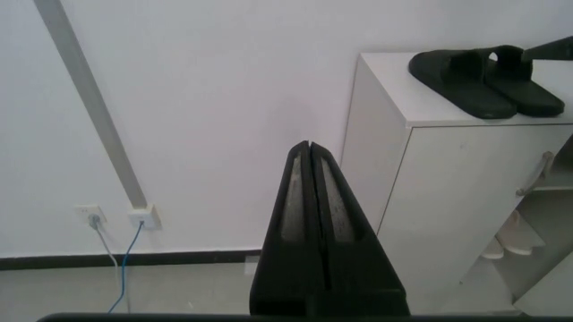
- Which has the lower depth value, the spot at (22, 165) or the spot at (438, 159)?
- Looking at the spot at (22, 165) and the spot at (438, 159), the camera sits closer to the spot at (438, 159).
- which of the spot at (274, 75) and the spot at (225, 163) does the camera see from farther away
- Out of the spot at (274, 75) and the spot at (225, 163), the one further from the camera is the spot at (225, 163).
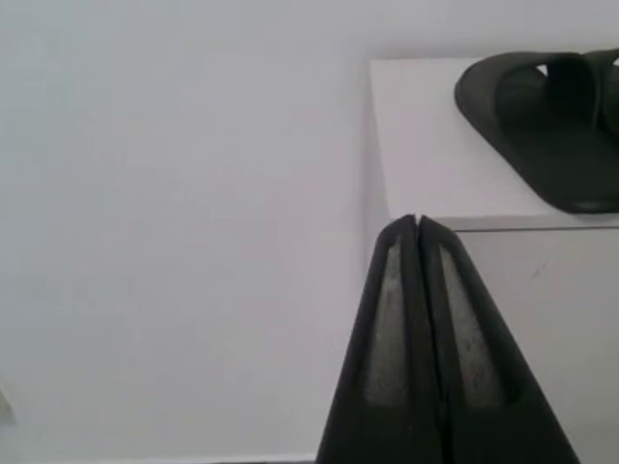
- Which has the lower depth value, the spot at (491, 5) or the spot at (156, 338)?
- Looking at the spot at (491, 5) and the spot at (156, 338), the camera sits closer to the spot at (491, 5).
- which of the spot at (466, 200) and the spot at (594, 24) does the camera see from farther away
- Out of the spot at (466, 200) and the spot at (594, 24), the one further from the camera is the spot at (594, 24).
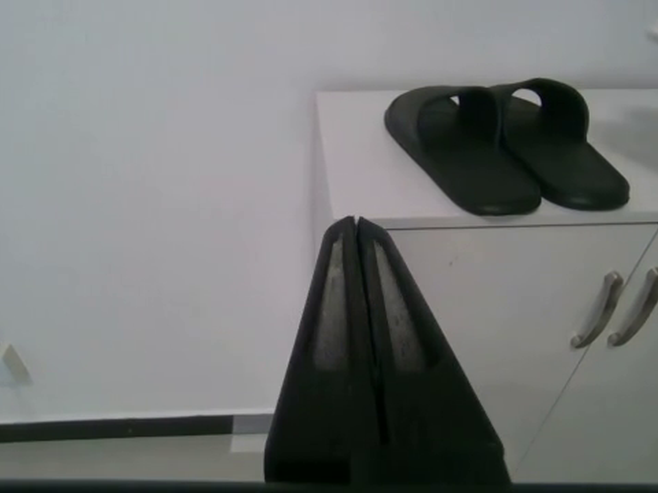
- Which has the lower depth value, the spot at (610, 369) or the spot at (81, 281)?
- Looking at the spot at (610, 369) and the spot at (81, 281), the camera sits closer to the spot at (610, 369).
- which of the spot at (543, 238) and the spot at (306, 92) does the camera see from farther away
- Out of the spot at (543, 238) and the spot at (306, 92), the one further from the camera is the spot at (306, 92).
